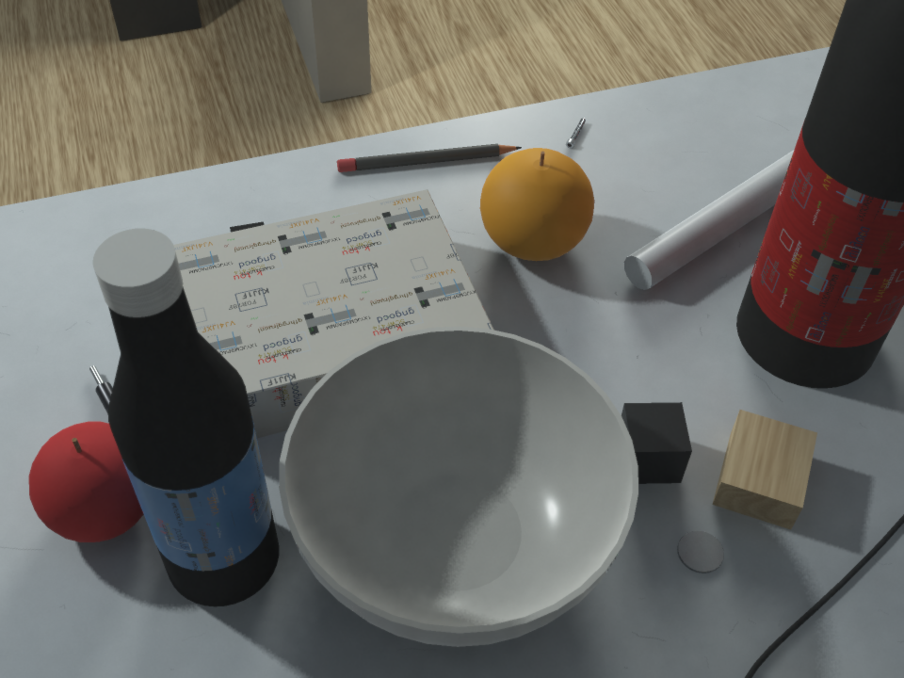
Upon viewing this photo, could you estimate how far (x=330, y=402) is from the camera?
22.80 inches

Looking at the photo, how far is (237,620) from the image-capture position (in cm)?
55.7

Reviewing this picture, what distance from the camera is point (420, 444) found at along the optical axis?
0.61 metres

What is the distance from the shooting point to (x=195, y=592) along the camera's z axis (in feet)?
1.81

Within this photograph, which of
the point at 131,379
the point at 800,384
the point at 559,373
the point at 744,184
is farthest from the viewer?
the point at 744,184

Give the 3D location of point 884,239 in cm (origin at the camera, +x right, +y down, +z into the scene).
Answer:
(22.4, -5.1, 56.0)

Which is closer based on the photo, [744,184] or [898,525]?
[898,525]

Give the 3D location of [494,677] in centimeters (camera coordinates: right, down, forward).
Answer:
(2.1, 16.9, 54.1)

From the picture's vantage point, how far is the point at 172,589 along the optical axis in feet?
1.86

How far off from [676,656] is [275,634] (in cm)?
20.5

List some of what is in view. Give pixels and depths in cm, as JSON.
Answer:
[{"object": "bottle", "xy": [184, 428], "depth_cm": 44.8}, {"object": "box", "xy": [323, 294], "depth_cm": 64.2}]

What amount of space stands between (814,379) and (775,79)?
306 mm

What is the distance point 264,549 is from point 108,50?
1.54 m

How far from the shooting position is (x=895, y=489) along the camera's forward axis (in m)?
0.62

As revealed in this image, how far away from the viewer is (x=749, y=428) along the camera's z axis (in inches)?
24.05

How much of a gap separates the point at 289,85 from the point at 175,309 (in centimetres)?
148.3

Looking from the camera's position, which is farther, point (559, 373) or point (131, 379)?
point (559, 373)

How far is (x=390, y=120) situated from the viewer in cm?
177.5
